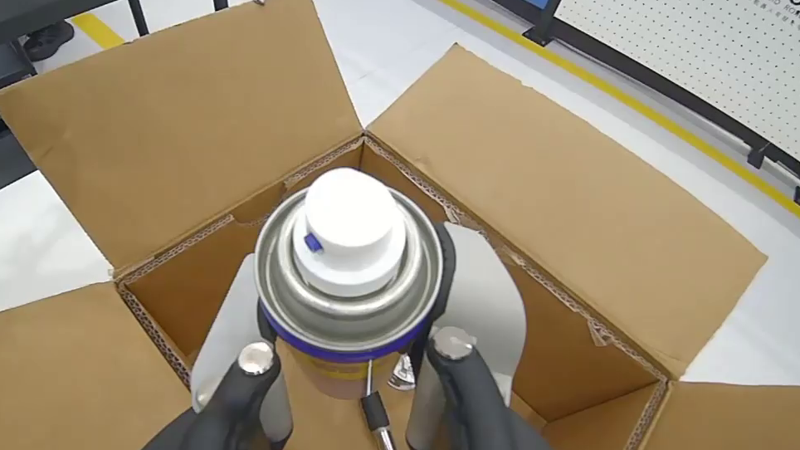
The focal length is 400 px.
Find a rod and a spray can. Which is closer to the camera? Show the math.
Rod: at (388, 443), depth ≈ 34.8 cm
Spray can: at (348, 253), depth ≈ 7.5 cm
Depths: 7.5 < 34.8
Closer: spray can
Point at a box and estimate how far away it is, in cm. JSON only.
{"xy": [179, 134], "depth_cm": 26.4}
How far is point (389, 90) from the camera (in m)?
1.64
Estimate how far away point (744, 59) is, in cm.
156.9
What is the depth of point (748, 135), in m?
1.75
